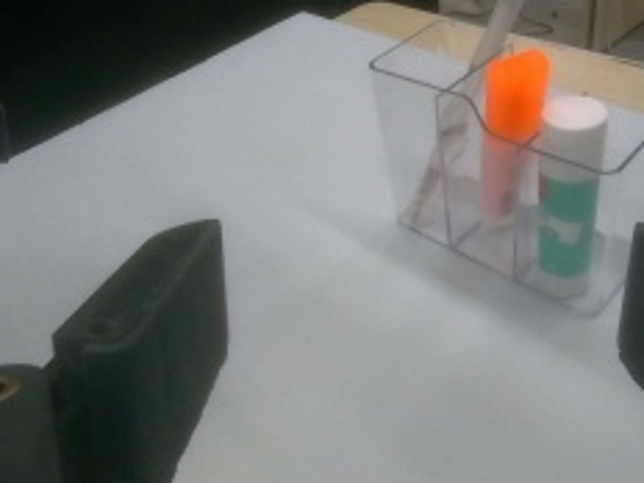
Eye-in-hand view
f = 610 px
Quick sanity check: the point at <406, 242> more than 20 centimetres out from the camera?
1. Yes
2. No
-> 1. Yes
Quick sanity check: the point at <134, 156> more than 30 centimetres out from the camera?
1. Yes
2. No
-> 1. Yes
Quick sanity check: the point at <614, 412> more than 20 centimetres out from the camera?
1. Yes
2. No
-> 1. Yes
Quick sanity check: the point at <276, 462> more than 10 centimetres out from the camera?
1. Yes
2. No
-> 1. Yes
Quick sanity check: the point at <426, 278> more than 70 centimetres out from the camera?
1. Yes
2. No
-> 2. No
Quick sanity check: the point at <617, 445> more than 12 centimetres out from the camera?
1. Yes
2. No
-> 1. Yes
